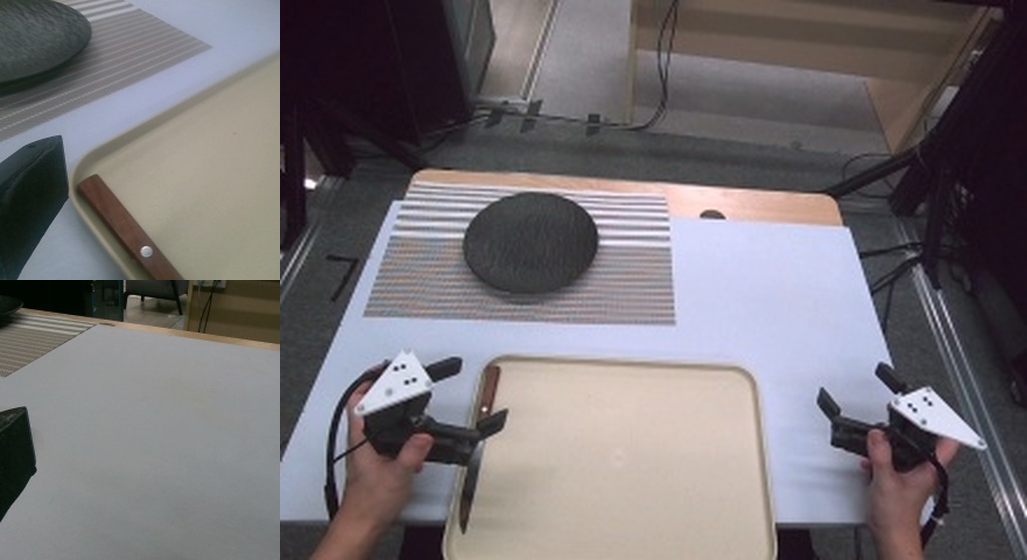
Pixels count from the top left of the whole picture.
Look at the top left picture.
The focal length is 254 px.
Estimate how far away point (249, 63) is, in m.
0.331
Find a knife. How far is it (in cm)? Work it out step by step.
Pixel: (127, 230)
Edge pixels: (120, 240), (139, 225)
Size in pixels = √((139 − 120)² + (240 − 225)²) = 24 px
Real size ≈ 1.4 cm
Distance = focal length × real size / size in pixels = 254 × 1.4 / 24 = 14.8 cm
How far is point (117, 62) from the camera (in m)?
0.291
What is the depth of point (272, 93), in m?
0.281
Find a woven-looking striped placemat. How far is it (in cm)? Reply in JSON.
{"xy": [92, 64], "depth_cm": 28.1}
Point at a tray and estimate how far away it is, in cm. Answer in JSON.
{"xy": [244, 175], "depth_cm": 19.9}
